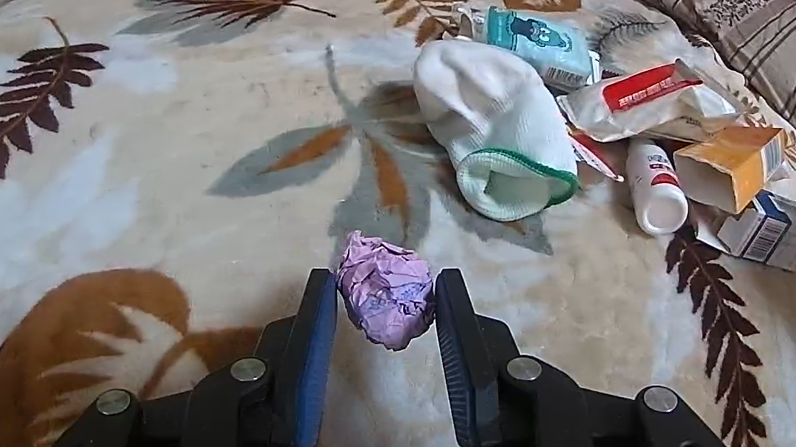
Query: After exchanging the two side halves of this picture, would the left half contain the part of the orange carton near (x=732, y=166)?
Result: yes
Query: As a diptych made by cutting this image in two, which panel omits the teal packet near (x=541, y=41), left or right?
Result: left
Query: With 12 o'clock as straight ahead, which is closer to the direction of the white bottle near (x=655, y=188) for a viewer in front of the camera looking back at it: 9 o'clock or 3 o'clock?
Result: 9 o'clock
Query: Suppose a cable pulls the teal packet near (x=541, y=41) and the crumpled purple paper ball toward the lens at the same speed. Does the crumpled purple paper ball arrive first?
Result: yes
